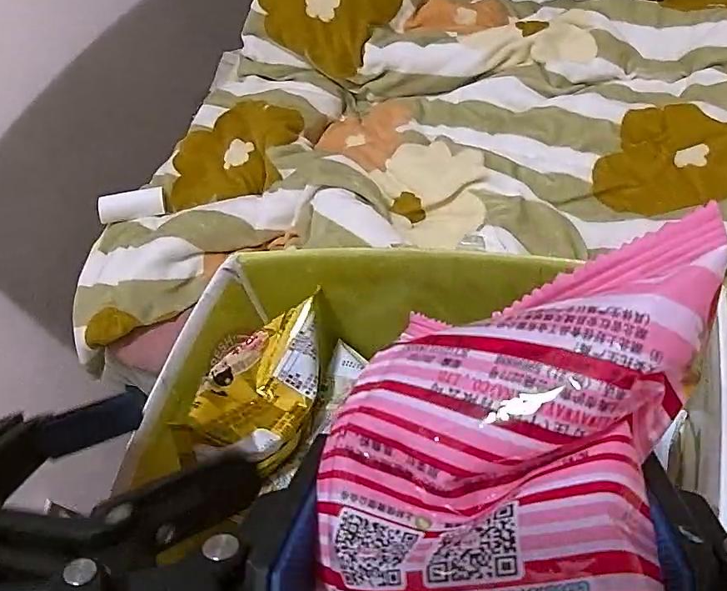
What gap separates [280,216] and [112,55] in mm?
692

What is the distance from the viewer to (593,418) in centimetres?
8.2

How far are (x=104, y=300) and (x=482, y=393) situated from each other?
2.790 feet

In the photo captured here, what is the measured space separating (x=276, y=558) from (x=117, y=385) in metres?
1.31

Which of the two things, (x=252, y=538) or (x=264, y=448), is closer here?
(x=252, y=538)

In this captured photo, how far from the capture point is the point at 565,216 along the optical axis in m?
0.60

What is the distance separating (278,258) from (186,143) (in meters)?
0.83

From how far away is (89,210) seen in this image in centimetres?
102.1

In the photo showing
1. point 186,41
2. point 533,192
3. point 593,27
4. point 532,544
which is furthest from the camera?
point 186,41

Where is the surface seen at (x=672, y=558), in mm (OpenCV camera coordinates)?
(49, 45, 65)

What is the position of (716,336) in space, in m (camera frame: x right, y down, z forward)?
(0.121, 0.014, 0.146)

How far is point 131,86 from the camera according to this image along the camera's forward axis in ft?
3.43

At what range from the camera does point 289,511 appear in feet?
0.29

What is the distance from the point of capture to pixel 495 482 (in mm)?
84

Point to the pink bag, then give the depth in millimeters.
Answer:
(511, 478), 84 millimeters

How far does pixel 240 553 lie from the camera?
77 millimetres

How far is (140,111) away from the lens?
1065 millimetres

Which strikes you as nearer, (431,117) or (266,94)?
(431,117)
